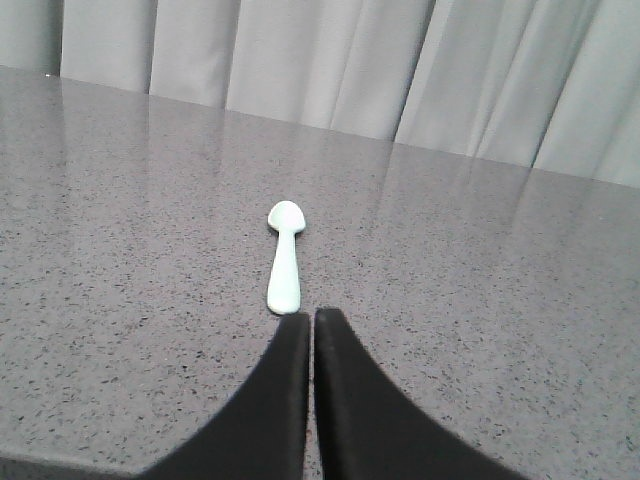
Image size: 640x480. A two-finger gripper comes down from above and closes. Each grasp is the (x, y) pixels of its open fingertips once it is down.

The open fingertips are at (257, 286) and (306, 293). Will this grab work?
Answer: No

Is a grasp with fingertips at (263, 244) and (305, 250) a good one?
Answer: Yes

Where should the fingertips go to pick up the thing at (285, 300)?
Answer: [[262, 250], [307, 256]]

